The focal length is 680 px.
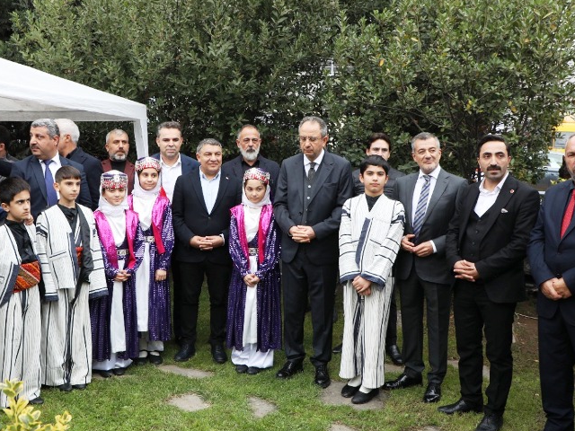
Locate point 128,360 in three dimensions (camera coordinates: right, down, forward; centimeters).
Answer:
(-138, 126, 582)

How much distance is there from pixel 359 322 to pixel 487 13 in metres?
3.58

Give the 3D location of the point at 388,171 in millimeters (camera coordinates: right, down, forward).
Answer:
(878, -382, 5965)

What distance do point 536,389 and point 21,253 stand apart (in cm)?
416

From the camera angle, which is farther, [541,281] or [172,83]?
[172,83]

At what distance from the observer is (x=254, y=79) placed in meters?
7.53

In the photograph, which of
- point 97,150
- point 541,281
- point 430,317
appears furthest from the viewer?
point 97,150

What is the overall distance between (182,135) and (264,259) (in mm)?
3029

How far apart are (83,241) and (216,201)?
1299 millimetres

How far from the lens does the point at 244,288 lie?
5859mm

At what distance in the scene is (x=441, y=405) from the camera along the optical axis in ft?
16.8

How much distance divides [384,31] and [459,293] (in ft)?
11.5

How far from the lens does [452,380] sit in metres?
5.72

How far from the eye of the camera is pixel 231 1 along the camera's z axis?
7.68 meters

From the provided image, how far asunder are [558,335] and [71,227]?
11.6ft

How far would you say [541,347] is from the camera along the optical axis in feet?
14.5

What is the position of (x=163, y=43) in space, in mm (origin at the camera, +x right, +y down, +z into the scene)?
(-1392, -1925, 7455)

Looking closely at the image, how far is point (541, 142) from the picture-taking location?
7.48 metres

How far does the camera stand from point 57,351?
5.14 m

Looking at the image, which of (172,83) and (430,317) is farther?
(172,83)

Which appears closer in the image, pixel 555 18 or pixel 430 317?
pixel 430 317

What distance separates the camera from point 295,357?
579cm

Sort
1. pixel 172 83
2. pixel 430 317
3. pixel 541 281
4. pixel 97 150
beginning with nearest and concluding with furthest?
pixel 541 281, pixel 430 317, pixel 172 83, pixel 97 150
